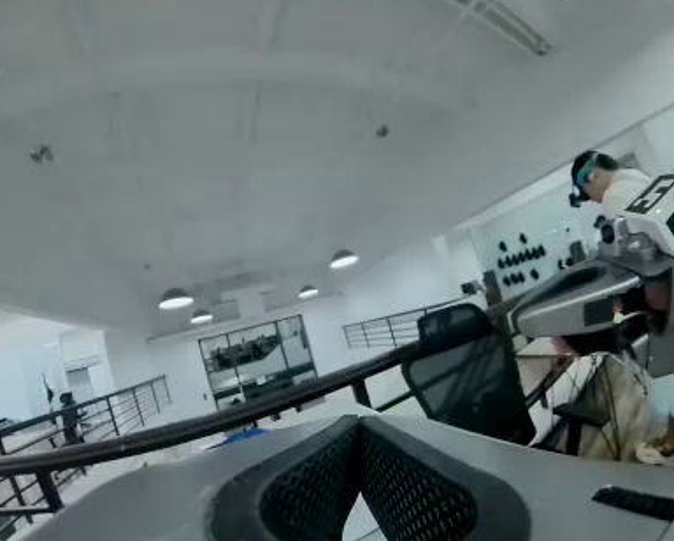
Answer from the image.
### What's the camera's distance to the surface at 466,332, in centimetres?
107.7 cm.

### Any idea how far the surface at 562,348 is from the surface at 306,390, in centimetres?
93.8 cm.

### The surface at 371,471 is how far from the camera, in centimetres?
8.6 cm.

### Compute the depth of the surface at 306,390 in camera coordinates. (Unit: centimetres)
98.1 cm.

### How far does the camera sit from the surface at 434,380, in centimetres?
103.6 cm.

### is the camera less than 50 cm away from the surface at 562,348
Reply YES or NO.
YES.

